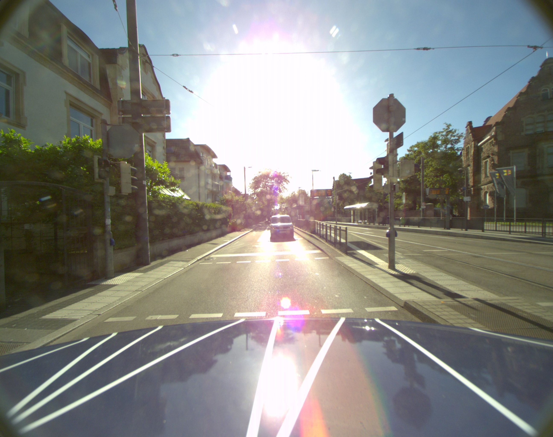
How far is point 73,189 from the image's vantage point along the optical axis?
216 inches

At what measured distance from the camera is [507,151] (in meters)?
26.1

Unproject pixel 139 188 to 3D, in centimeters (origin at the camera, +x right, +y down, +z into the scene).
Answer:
(-442, -101, 622)

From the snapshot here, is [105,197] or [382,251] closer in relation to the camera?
[105,197]

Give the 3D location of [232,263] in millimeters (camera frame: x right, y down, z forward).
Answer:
(-1751, 1640, 7516)

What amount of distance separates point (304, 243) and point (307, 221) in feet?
18.2

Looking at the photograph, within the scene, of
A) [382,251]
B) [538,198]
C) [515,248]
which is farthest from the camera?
[538,198]

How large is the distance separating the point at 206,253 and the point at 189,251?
0.89m

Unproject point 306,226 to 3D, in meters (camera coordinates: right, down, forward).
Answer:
(2.50, 0.50, 16.86)

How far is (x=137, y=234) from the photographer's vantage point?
243 inches

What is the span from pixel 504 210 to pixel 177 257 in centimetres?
3969

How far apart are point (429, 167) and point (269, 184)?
138ft

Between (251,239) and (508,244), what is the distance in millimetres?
14482

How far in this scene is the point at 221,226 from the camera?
53.5 ft

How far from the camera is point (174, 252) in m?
8.84

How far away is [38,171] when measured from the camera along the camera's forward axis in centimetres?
500

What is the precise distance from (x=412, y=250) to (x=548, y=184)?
32865mm

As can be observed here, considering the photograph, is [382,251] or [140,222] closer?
[140,222]

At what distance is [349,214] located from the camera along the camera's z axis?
55.0 meters

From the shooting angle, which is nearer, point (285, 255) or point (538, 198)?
point (285, 255)

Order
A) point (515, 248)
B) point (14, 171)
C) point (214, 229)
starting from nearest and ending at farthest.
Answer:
point (14, 171) → point (515, 248) → point (214, 229)

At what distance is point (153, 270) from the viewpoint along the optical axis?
6.35 m

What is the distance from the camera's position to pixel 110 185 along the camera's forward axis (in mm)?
5734
